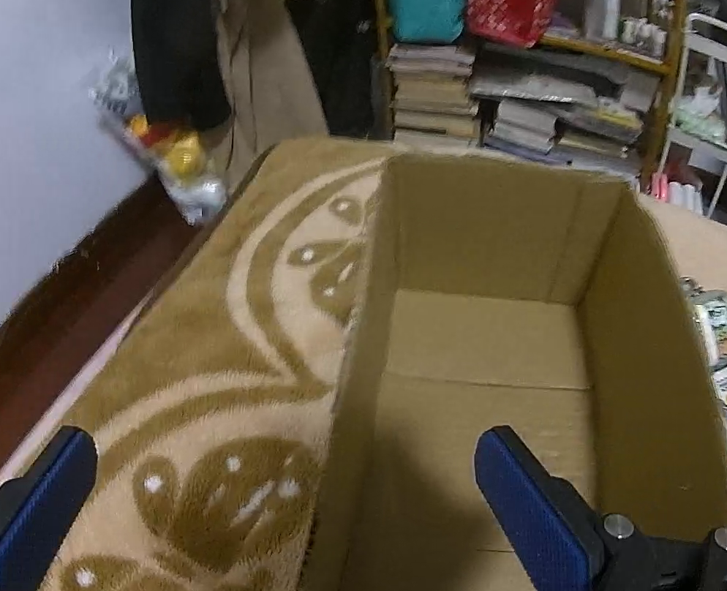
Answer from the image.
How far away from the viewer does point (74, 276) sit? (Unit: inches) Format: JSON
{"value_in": 37.6}
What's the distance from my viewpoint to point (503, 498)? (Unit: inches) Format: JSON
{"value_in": 3.8}
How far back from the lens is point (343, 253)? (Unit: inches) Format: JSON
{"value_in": 14.6}
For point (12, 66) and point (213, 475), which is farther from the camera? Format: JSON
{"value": "point (12, 66)"}
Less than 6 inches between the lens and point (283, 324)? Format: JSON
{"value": false}
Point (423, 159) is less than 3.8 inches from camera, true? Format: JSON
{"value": false}
